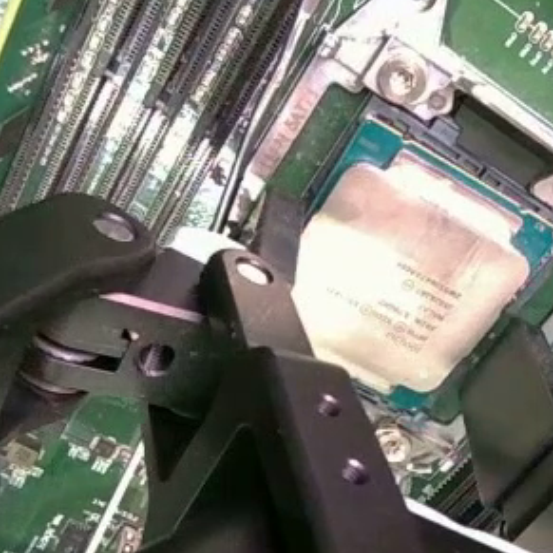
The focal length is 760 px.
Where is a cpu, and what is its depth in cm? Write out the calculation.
Position in the image: (401, 274)
Edge pixels: (312, 216), (494, 322)
Apparent size = sqrt((494 - 312)^2 + (322 - 216)^2) = 211 px
Physical size ≈ 4.4 cm
Depth = focal length * physical size / apparent size = 760 * 4.4 / 211 = 15.8 cm
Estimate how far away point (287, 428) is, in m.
0.078
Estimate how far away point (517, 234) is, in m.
0.147
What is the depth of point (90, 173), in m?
0.146
